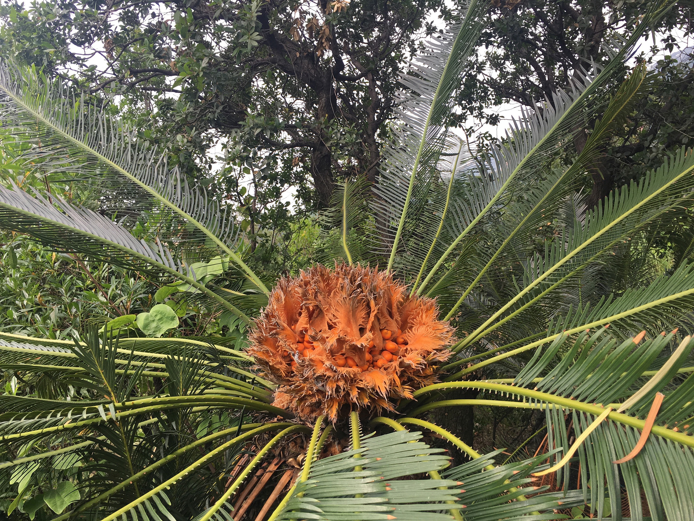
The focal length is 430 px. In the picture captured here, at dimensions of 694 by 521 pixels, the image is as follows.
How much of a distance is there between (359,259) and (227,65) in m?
1.58

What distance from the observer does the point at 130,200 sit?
1972 millimetres

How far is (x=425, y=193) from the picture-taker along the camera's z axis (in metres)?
2.12

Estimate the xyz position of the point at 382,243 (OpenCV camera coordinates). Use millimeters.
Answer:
(185, -90, 2193)

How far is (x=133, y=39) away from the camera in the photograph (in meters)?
2.96

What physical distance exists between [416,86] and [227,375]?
5.31ft

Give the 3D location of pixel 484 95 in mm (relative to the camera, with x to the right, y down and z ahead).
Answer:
(1187, -1414, 3662)

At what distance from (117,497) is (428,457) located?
0.76m

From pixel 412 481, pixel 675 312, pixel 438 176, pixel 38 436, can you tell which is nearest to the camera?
pixel 412 481

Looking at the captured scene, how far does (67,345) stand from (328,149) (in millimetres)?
2015

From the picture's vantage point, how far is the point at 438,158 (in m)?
2.12

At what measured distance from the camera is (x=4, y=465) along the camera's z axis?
3.19 ft

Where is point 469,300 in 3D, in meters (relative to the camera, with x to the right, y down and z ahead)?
(0.69, 0.23, 2.40)

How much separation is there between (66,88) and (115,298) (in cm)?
99

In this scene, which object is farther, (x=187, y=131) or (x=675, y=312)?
(x=187, y=131)

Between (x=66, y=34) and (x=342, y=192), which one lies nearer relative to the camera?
(x=342, y=192)

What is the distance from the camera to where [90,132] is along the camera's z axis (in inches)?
74.7

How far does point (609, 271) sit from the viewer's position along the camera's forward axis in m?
2.17

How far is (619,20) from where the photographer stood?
9.89 ft

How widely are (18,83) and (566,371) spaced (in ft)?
7.84

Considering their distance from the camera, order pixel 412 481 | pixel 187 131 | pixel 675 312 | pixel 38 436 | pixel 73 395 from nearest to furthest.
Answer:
pixel 412 481, pixel 38 436, pixel 675 312, pixel 73 395, pixel 187 131

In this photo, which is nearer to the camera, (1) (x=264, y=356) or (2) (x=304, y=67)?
(1) (x=264, y=356)

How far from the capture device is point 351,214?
88.3 inches
